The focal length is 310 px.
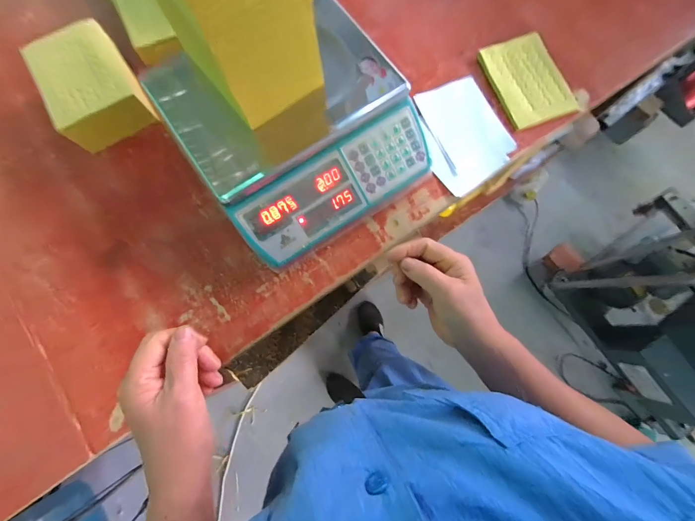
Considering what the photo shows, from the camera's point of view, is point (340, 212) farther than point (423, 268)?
Yes

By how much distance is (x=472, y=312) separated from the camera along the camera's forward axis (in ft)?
0.986

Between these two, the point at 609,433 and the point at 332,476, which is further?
the point at 609,433

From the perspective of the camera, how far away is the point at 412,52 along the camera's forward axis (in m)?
0.545

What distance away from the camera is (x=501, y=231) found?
4.685ft

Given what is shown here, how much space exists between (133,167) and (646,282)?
4.411 feet

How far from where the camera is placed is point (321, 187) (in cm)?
42.6

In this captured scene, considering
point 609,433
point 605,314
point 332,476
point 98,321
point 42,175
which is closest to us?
point 332,476

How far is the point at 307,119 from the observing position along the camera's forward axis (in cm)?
40.7

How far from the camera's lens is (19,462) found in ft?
1.340

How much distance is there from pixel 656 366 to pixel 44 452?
1.413m

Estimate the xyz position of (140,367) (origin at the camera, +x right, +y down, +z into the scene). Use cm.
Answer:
(-17.0, 8.8, 25.2)

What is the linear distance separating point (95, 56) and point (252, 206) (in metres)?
0.343

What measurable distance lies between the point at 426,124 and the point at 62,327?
624 millimetres

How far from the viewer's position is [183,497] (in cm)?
24.3

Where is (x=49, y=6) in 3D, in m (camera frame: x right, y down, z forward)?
(-0.548, -0.468, 0.567)

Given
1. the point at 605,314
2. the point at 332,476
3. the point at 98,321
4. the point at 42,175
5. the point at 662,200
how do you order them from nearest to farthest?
the point at 332,476 < the point at 98,321 < the point at 42,175 < the point at 605,314 < the point at 662,200

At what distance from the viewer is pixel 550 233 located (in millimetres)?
1376

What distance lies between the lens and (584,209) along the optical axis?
143.4 cm

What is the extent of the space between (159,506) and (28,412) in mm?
343

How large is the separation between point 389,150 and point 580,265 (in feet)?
4.022

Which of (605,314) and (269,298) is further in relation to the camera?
(605,314)

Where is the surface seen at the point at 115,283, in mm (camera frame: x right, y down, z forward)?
(-342, 34, 455)
